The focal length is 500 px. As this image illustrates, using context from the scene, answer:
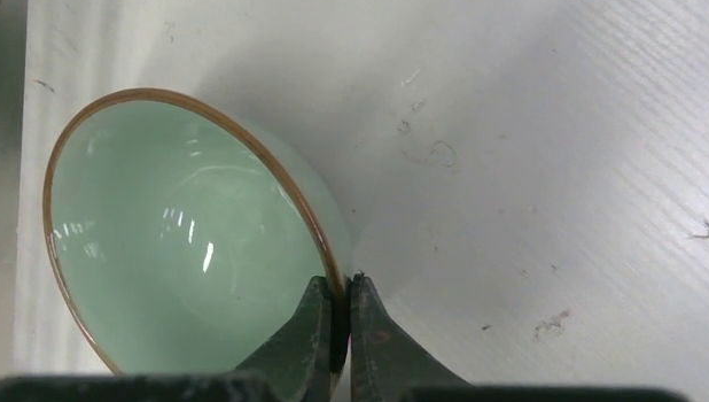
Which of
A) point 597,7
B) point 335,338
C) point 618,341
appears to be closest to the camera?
point 335,338

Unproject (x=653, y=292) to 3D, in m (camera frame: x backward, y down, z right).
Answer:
(-0.170, 0.032, 0.103)

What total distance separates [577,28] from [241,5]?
12.5 cm

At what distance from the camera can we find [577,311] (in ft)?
0.59

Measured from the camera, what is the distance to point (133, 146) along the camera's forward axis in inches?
6.81

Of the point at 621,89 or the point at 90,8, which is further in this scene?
the point at 90,8

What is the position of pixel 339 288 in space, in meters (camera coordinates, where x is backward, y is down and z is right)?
(-0.128, 0.023, -0.004)

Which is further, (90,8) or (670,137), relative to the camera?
(90,8)

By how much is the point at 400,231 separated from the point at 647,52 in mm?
101

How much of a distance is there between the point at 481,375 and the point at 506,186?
0.264ft

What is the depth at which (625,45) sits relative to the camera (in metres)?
0.15

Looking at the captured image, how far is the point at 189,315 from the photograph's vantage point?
0.19 metres

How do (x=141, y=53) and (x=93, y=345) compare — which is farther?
(x=141, y=53)

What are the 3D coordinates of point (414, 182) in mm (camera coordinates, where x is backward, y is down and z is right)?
(-191, -7, 23)

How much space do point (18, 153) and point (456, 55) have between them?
6.72 inches

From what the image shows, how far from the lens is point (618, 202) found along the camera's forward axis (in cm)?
16.7

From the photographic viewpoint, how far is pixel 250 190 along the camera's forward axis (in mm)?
188

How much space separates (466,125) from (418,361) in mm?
114

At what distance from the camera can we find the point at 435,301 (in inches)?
7.90

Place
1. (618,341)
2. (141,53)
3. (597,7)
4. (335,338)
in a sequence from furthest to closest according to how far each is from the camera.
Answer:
1. (141,53)
2. (618,341)
3. (597,7)
4. (335,338)

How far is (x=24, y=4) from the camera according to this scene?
16.9 cm

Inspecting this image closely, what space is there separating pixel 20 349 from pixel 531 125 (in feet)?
1.13

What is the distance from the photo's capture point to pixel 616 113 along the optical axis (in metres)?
0.16
